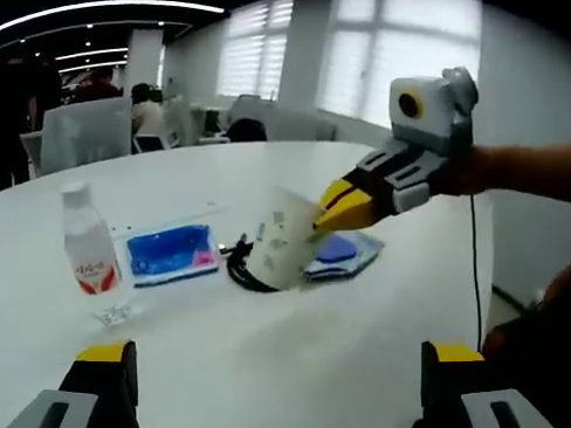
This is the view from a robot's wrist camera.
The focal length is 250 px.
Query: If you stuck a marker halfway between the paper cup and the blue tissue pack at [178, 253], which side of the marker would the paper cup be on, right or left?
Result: Right.
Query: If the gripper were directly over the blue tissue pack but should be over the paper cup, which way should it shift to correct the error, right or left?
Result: Right.
